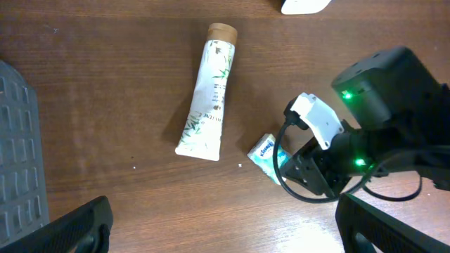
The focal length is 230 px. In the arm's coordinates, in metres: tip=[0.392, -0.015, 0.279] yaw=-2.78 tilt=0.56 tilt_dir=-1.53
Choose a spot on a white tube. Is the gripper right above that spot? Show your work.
White tube: pixel (199, 145)
Spot straight below the gripper: (190, 159)
Offset right in the image ≈ 0.011 m
Offset up in the image ≈ 0.025 m
Image right, in the arm's axes = (cos(yaw), sin(yaw)) = (cos(-2.78), sin(-2.78)) = (-0.935, -0.354)
Image up, in the arm's axes = (-sin(yaw), cos(yaw)) = (0.354, -0.935)
Move = offset right * image right + offset up * image up = 0.011 * (-0.935, -0.354) + 0.025 * (0.354, -0.935) = (-0.001, -0.027) m
Target = tip + move = (0.392, -0.015) + (-0.001, -0.027) = (0.391, -0.042) m
Length of the move = sqrt((-0.001)^2 + (-0.027)^2) = 0.027 m
Lined up (within 0.02 m)? 0.027 >= 0.02, so no
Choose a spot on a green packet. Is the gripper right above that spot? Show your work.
Green packet: pixel (260, 154)
Spot straight below the gripper: (190, 159)
Offset right in the image ≈ 0.111 m
Offset up in the image ≈ 0.009 m
Image right, in the arm's axes = (cos(yaw), sin(yaw)) = (cos(-2.78), sin(-2.78)) = (-0.935, -0.354)
Image up, in the arm's axes = (-sin(yaw), cos(yaw)) = (0.354, -0.935)
Move = offset right * image right + offset up * image up = 0.111 * (-0.935, -0.354) + 0.009 * (0.354, -0.935) = (-0.101, -0.048) m
Target = tip + move = (0.392, -0.015) + (-0.101, -0.048) = (0.291, -0.063) m
Length of the move = sqrt((-0.101)^2 + (-0.048)^2) = 0.112 m
Lined up (within 0.02 m)? 0.112 >= 0.02, so no
